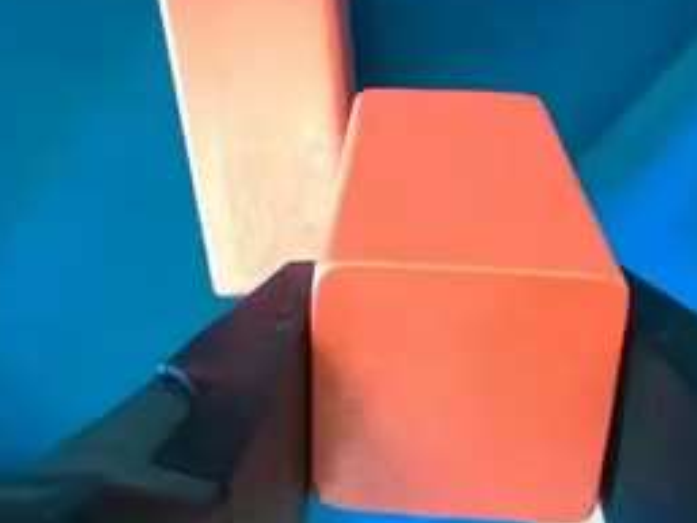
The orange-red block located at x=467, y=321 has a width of 0.030 m.
